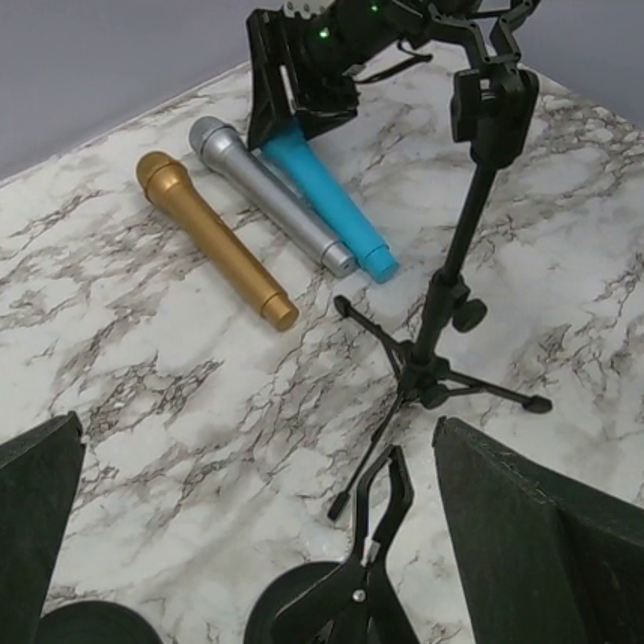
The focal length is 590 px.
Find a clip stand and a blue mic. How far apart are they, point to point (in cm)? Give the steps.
Clip stand: pixel (351, 616), depth ≈ 19.1 cm
Blue mic: pixel (331, 202), depth ≈ 56.2 cm
Offset across the image ≈ 23.5 cm
Depth offset = 56.2 - 19.1 = 37.1 cm
Total distance = √(offset across the image² + depth offset²) = √(23.5² + 37.1²) = 43.9 cm
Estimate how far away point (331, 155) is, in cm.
64.3
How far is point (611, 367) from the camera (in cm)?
49.8
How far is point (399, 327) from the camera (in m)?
0.52
